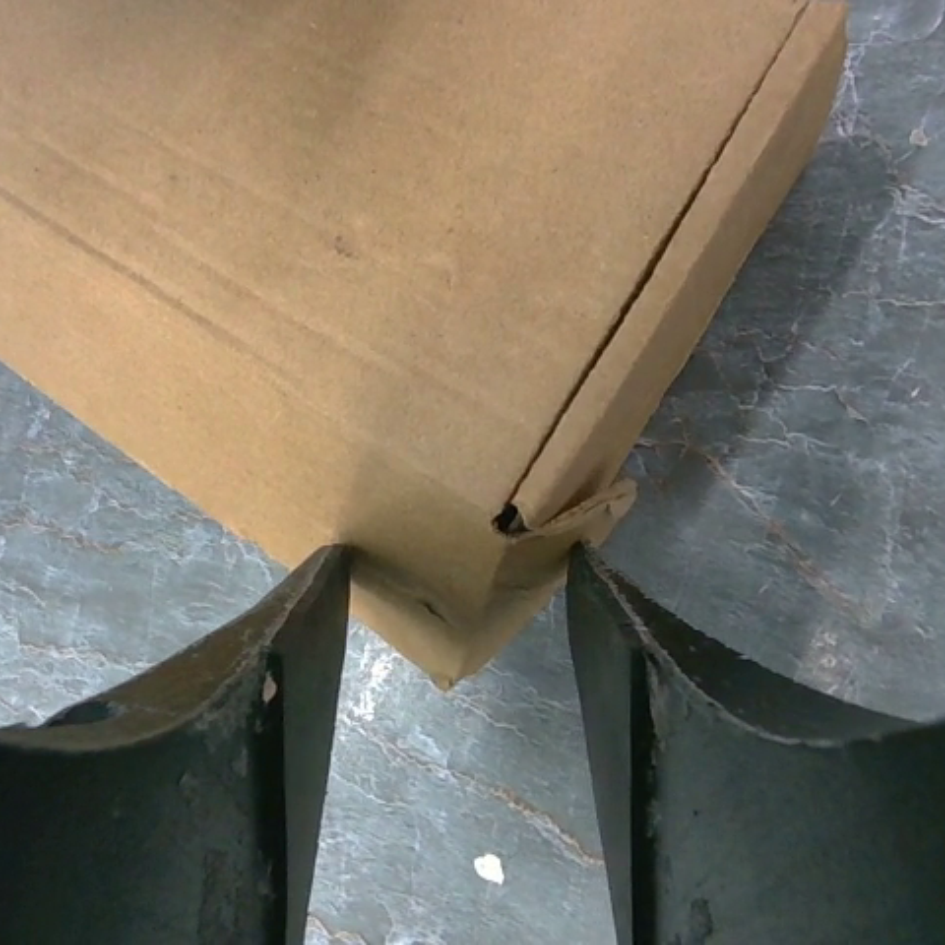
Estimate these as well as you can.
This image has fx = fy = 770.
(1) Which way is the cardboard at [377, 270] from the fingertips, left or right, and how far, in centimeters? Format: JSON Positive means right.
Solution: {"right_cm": -1.3}
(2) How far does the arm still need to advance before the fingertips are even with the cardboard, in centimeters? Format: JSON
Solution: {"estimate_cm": 2.9}
